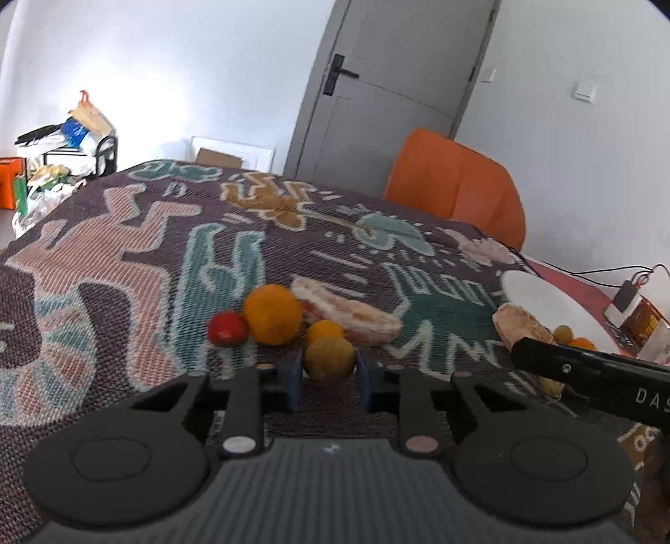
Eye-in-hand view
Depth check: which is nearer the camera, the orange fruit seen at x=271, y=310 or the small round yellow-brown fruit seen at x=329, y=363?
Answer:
the small round yellow-brown fruit
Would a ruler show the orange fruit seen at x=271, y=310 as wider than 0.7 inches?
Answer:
yes
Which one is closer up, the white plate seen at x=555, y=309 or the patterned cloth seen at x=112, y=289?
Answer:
the patterned cloth
